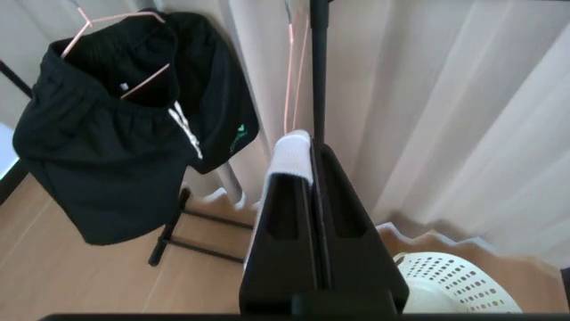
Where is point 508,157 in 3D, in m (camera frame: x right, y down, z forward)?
(0.613, -0.009, 0.772)

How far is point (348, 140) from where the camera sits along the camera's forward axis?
0.904m

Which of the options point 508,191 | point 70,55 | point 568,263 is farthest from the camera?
point 568,263

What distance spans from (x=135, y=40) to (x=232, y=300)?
1.050 meters

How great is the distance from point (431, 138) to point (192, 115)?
655mm

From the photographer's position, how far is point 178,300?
1227mm

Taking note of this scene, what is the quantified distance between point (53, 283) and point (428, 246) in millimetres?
1726

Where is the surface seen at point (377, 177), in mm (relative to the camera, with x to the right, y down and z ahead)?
(339, 62, 1043)

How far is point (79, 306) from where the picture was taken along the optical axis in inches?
48.96

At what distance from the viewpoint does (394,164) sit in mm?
948

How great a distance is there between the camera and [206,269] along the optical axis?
1288mm

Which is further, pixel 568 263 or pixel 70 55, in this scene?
pixel 568 263

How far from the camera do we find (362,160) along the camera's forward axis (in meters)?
0.981

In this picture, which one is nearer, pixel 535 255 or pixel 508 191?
pixel 508 191

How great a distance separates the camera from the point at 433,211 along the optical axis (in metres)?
1.129

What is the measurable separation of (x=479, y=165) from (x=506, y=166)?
2.53 inches

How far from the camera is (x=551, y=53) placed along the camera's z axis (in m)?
0.503

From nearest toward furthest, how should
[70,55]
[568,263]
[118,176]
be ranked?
[70,55], [118,176], [568,263]

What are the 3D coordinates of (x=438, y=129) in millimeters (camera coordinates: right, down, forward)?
(408, -81, 753)

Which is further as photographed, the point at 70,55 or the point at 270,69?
the point at 270,69

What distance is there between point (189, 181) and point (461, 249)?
49.34 inches

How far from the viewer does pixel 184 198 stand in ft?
4.798

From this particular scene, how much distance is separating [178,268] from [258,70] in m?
1.019
